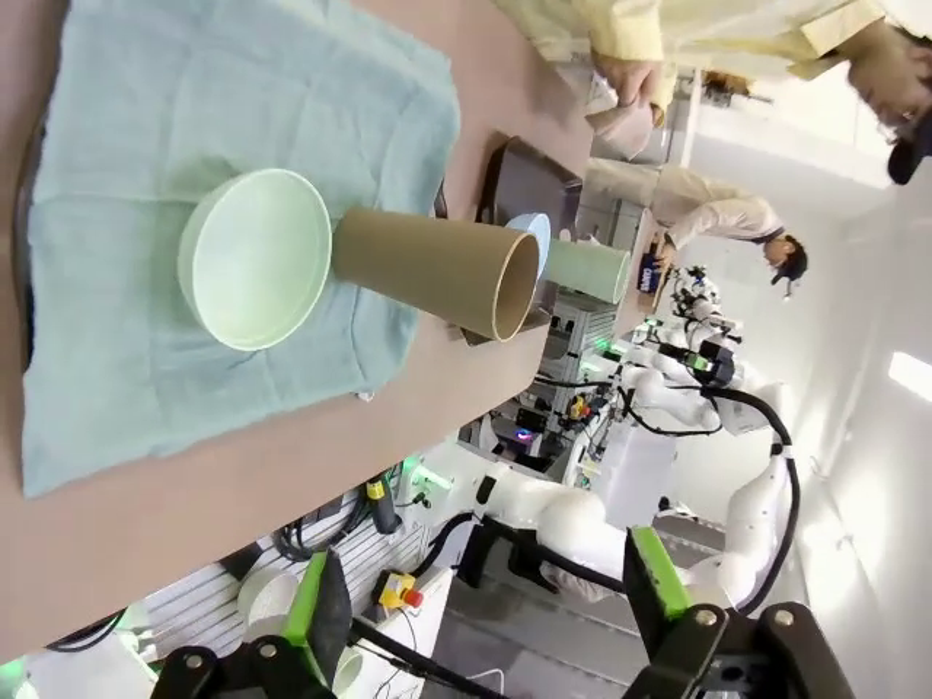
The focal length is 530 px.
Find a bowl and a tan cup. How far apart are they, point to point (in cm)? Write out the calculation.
Bowl: pixel (254, 254), depth ≈ 34.5 cm
Tan cup: pixel (463, 273), depth ≈ 37.4 cm
Difference in the image plane ≈ 14.7 cm
Depth difference = 37.4 − 34.5 = 2.9 cm
Straight-line distance = √(difference in the image plane² + depth difference²) = √(14.7² + 2.9²) = 15.0 cm
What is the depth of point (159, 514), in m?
0.362
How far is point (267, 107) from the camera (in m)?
0.329
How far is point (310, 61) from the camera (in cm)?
33.8
